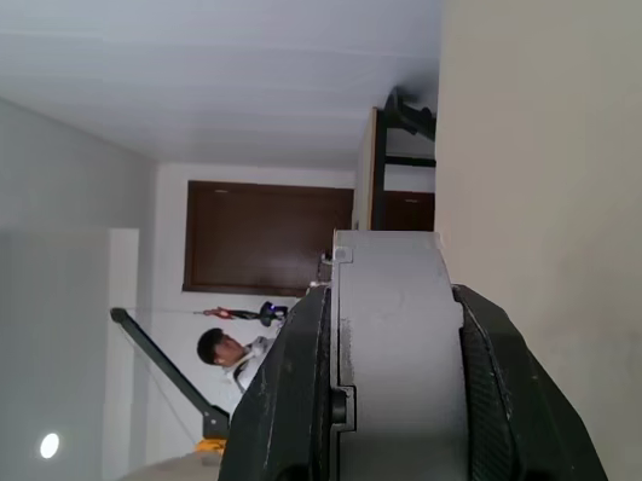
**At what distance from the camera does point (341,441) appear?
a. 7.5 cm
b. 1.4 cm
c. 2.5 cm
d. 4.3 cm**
a

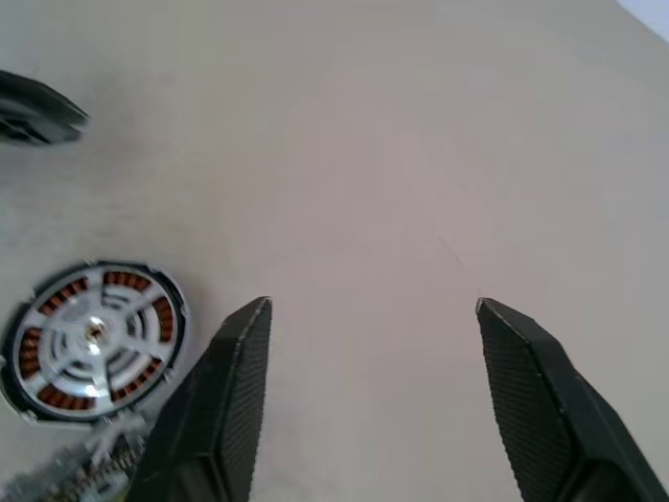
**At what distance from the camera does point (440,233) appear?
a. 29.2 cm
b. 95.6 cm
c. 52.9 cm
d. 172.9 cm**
a

